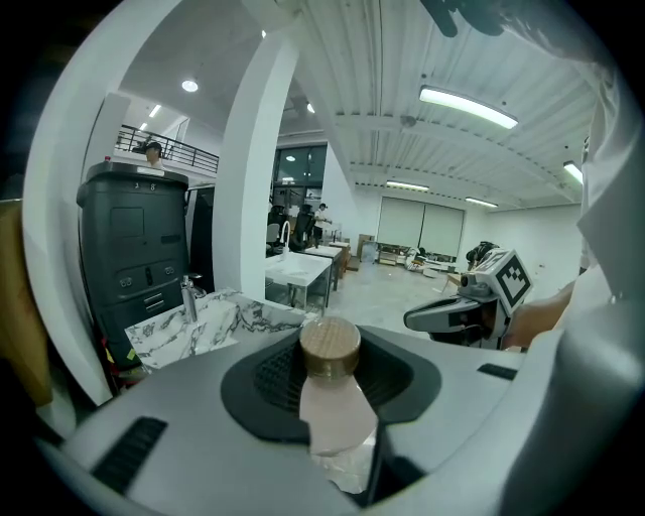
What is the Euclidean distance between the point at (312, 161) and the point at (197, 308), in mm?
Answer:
6533 mm
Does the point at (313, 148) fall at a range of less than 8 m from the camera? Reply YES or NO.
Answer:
YES
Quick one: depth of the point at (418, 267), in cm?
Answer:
458.4 cm
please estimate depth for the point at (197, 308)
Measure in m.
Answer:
0.468 m
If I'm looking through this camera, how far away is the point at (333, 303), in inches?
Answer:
88.9 in
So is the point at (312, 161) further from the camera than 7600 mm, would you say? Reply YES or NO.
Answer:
NO
